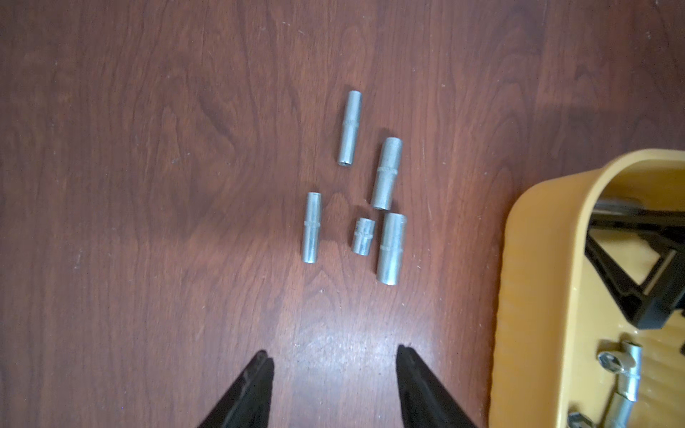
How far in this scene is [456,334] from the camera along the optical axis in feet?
0.65

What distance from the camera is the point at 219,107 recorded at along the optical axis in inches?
6.52

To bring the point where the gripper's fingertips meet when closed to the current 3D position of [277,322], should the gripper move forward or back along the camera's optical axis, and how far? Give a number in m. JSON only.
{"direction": "forward", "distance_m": 0.082}

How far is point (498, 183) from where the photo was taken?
19.8 centimetres

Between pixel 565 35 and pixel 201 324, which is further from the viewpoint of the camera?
pixel 565 35

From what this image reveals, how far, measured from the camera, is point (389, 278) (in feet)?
0.57

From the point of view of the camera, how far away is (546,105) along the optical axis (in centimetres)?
20.1

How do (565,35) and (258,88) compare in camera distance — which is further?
(565,35)

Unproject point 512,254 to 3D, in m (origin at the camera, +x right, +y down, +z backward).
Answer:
(0.126, 0.026, -0.173)

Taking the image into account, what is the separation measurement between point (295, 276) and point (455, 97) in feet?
0.59

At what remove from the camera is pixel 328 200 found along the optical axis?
17.9cm

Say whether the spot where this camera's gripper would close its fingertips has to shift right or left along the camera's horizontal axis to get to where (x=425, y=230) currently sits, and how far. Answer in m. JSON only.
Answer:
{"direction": "right", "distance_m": 0.069}

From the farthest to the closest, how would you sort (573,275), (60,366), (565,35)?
(565,35)
(60,366)
(573,275)

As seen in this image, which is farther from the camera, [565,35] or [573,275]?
[565,35]

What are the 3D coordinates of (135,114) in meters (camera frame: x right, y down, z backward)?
(-0.135, -0.063, -0.159)

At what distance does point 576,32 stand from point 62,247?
418 millimetres

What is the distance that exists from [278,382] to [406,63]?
245 mm

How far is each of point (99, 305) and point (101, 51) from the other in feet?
0.51

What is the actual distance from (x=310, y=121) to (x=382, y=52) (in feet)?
0.24

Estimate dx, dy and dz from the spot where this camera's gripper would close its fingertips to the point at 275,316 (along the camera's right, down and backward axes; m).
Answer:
(-0.047, 0.019, -0.081)

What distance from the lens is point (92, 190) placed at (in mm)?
157

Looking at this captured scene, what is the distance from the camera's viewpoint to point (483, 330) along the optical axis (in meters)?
0.20

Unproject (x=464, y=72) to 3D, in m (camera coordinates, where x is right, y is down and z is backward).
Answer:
(0.100, -0.106, -0.190)

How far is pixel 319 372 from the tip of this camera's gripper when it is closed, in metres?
0.11

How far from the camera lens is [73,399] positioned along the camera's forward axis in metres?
0.16

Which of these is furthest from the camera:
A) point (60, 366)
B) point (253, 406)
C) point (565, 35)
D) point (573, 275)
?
point (565, 35)

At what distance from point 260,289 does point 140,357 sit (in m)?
0.09
